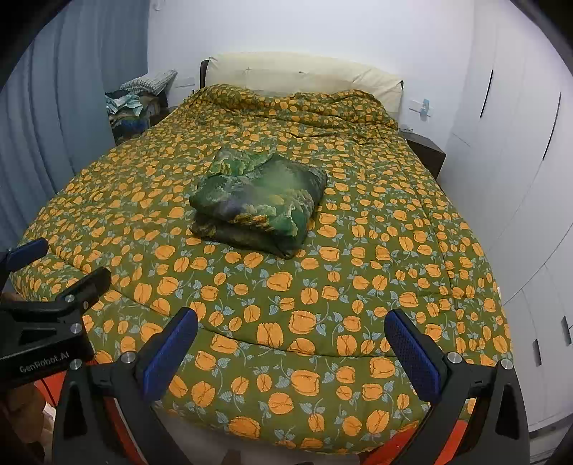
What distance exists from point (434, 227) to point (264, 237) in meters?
0.535

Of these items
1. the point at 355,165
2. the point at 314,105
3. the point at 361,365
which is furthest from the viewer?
the point at 314,105

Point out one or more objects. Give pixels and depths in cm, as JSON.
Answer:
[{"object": "green patterned garment", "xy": [260, 203], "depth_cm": 45.2}, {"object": "dark nightstand", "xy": [426, 150], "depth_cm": 140.5}]

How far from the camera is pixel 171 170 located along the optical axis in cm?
73.0

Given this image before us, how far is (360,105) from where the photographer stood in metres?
1.269

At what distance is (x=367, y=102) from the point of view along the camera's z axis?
1272 millimetres

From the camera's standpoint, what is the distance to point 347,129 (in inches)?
47.53

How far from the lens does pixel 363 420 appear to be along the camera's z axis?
0.256m

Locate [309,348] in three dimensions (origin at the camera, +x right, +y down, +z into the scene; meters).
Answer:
(0.035, 0.179, 0.353)

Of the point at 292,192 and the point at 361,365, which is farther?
the point at 292,192

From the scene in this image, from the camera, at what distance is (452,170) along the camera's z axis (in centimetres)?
156.8

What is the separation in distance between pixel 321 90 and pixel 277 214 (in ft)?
4.827

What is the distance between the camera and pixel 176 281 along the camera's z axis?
0.418 m

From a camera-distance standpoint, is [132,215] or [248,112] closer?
[132,215]

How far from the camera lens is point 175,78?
60.11 inches

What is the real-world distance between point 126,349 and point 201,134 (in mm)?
1101

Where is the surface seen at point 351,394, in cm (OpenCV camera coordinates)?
(10.2, 24.6, 29.2)

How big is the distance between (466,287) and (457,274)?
46mm
